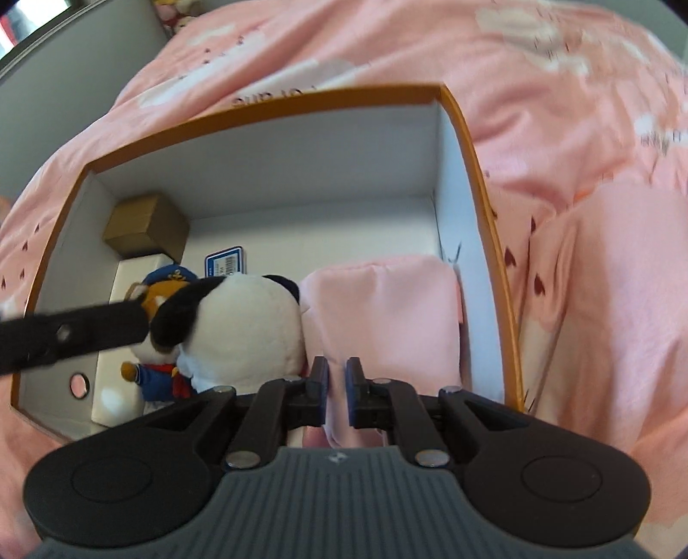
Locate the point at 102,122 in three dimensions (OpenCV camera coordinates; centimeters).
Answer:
(-38.6, -27.2, 36.6)

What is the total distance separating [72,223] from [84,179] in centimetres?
4.2

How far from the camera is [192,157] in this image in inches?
8.52

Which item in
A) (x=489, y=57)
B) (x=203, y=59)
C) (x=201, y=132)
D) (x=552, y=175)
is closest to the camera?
(x=201, y=132)

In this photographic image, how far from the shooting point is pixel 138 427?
61mm

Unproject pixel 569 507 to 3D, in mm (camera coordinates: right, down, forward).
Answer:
(40, 38, 36)

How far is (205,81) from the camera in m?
0.322

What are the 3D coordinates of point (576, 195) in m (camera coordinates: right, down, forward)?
(0.219, -0.087, 0.229)

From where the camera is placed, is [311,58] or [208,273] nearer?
[208,273]

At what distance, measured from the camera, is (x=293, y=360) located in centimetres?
17.5

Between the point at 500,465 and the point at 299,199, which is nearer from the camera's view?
the point at 500,465

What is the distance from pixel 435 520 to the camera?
0.132 feet

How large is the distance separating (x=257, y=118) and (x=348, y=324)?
146 mm

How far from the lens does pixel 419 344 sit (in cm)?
16.0

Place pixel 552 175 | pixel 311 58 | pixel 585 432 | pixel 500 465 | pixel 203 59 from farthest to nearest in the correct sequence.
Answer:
pixel 203 59 > pixel 311 58 > pixel 552 175 > pixel 585 432 > pixel 500 465

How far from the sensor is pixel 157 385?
0.599 feet

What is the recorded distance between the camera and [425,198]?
0.840 ft

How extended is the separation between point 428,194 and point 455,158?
9.8cm

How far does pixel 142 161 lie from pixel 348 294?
0.202 m

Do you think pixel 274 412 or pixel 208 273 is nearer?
pixel 274 412

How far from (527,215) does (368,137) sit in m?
0.135

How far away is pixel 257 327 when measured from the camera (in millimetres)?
166

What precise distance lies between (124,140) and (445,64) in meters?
0.399
